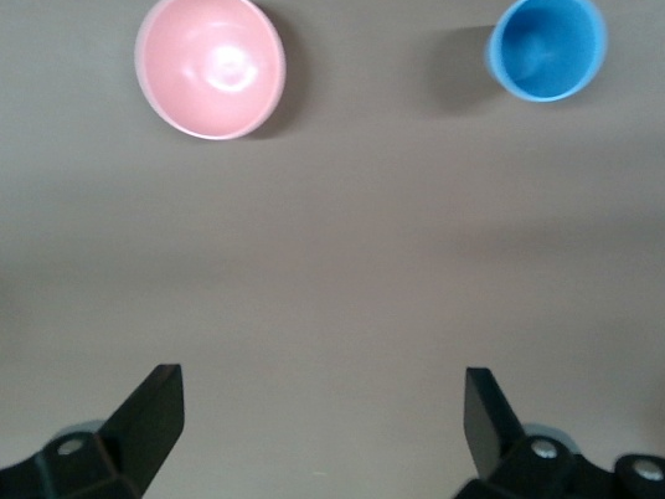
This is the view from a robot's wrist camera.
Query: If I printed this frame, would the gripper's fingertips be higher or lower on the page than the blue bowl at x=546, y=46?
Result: The gripper's fingertips are lower in the frame.
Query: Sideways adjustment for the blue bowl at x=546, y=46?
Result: I'd say 7.6 inches right.
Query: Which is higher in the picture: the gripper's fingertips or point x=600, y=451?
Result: The gripper's fingertips are higher in the picture.
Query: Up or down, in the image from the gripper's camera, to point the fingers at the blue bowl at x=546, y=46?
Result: Up.
